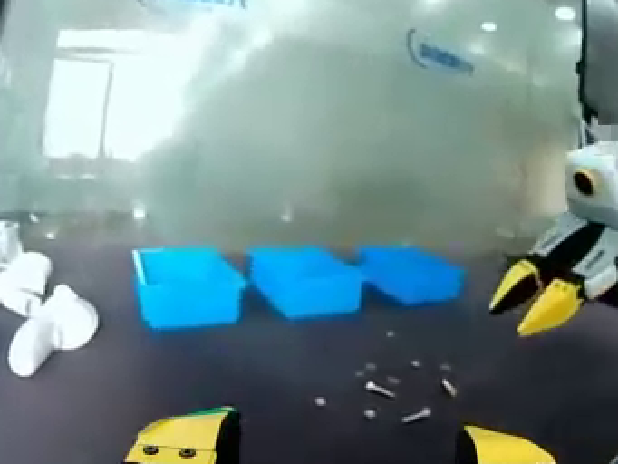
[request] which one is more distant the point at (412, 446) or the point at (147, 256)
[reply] The point at (147, 256) is the more distant one.
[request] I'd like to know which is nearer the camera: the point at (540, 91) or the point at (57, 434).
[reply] That's the point at (57, 434).
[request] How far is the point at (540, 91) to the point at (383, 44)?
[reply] Straight line: 670 mm.
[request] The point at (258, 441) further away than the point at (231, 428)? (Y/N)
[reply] Y
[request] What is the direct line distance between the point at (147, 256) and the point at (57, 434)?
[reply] I get 332 mm.
